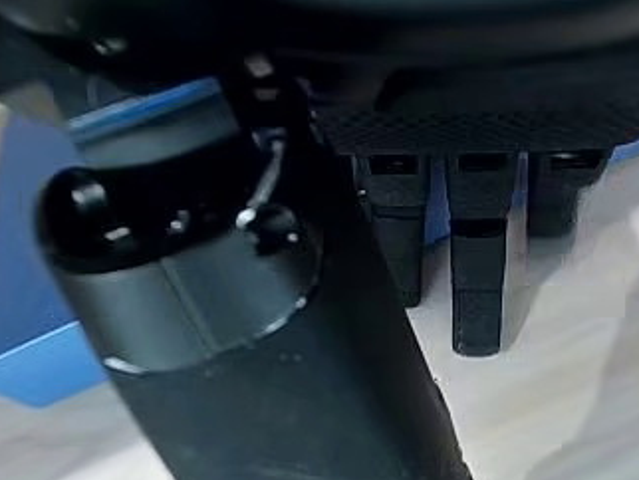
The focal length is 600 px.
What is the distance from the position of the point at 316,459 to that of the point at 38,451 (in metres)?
0.210

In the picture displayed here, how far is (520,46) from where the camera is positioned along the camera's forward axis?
5.4 centimetres

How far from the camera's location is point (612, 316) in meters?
0.158

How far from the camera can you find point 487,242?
133mm

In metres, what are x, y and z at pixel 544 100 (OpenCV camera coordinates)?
(0.025, -0.015, 0.064)

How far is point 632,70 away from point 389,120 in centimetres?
2.7

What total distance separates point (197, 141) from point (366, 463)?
39 mm

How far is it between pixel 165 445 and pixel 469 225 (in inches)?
3.36

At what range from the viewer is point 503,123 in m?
0.071

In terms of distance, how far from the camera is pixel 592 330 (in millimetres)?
159

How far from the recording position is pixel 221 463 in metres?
0.068

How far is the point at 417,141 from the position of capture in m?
0.078

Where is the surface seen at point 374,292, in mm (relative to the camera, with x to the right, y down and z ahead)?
(6, 6, 67)

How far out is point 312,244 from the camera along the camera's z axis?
0.202ft

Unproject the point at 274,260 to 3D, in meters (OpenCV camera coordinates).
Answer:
(-0.004, 0.002, 0.060)

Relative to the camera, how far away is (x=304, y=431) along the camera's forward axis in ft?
0.214

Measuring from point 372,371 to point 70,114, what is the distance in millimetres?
39
